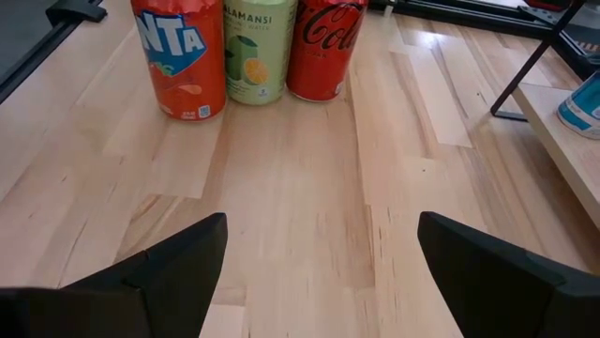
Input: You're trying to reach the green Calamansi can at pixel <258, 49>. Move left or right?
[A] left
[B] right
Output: [A]
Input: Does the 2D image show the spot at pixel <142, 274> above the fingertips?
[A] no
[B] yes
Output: [A]
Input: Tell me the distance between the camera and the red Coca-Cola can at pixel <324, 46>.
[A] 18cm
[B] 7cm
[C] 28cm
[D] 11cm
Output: [C]
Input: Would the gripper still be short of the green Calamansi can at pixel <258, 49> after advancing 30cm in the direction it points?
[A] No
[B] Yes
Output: [A]
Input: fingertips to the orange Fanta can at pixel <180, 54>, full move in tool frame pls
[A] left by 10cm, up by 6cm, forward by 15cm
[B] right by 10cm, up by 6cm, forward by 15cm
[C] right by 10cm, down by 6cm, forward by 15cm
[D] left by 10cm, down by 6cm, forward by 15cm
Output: [A]
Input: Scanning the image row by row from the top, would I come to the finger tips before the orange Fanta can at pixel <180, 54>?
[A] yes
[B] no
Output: [B]
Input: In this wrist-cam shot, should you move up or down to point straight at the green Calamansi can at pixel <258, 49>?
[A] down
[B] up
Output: [B]
